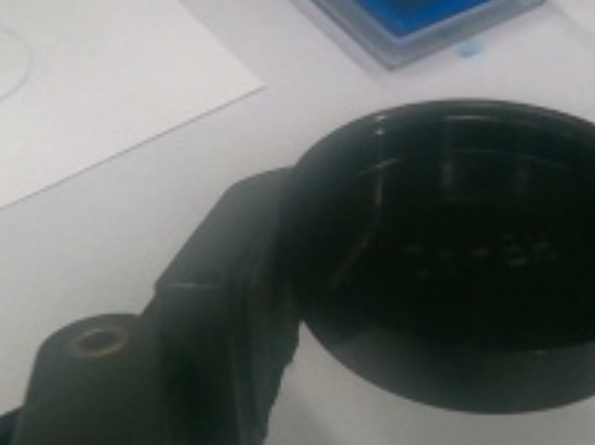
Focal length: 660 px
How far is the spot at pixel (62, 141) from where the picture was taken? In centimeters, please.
Approx. 19.3 centimeters
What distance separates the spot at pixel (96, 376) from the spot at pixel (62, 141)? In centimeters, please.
Approx. 13.7 centimeters
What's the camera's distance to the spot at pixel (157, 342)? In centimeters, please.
Approx. 7.3 centimeters
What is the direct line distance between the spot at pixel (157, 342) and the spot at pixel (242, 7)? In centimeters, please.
Approx. 18.3 centimeters
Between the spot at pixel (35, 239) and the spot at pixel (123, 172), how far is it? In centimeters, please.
Approx. 2.8 centimeters
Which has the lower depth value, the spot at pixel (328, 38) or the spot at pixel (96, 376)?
The spot at pixel (96, 376)
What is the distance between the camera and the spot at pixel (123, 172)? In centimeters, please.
Approx. 18.9 centimeters
